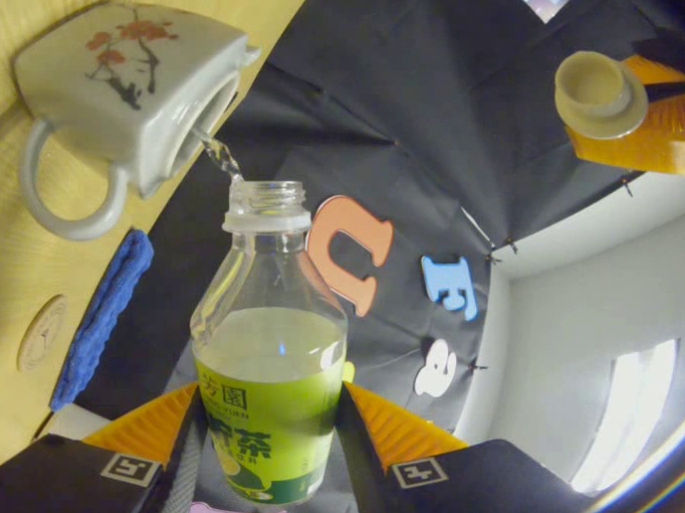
Is point column 97, row 131 more in the foreground than point column 332, row 255? Answer yes or no. yes
Kindly provide the distance between point column 332, row 255 and point column 328, row 147. (in m) 0.401
Which object lies further away from the lens, point column 275, row 271 or point column 129, row 49? point column 275, row 271
farther from camera: point column 249, row 268 or point column 103, row 446? point column 249, row 268
